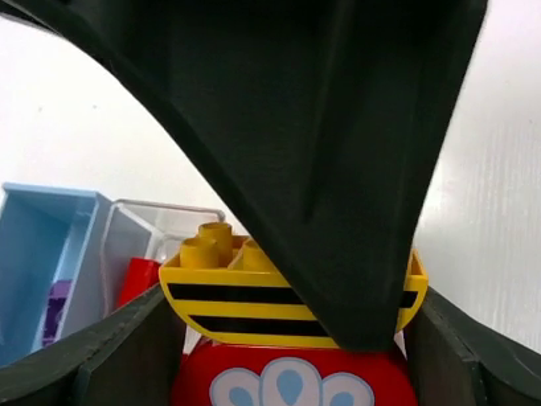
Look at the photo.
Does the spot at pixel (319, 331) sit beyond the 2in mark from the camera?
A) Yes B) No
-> A
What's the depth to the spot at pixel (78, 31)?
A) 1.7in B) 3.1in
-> B
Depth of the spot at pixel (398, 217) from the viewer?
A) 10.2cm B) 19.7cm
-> A
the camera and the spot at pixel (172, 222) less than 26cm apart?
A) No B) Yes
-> A
